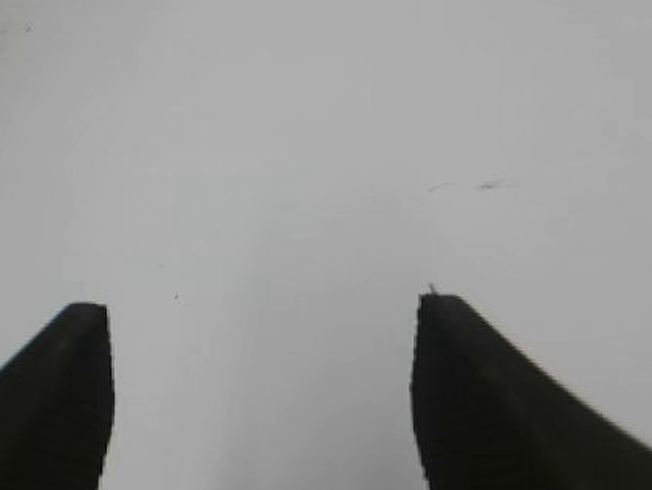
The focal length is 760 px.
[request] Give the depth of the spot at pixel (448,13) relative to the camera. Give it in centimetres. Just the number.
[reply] 43.0
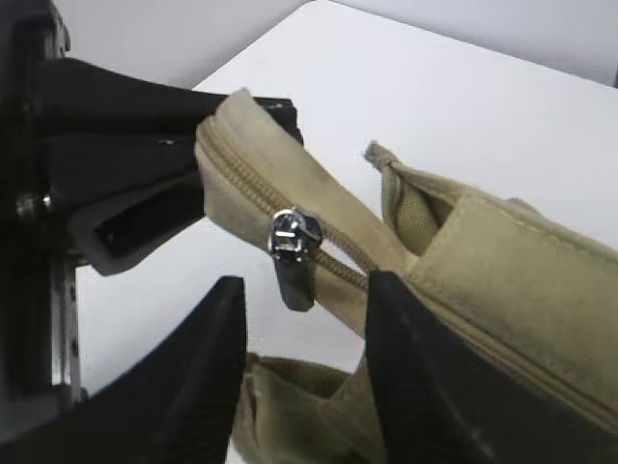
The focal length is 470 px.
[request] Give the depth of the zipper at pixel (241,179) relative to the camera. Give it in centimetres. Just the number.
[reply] 12.8
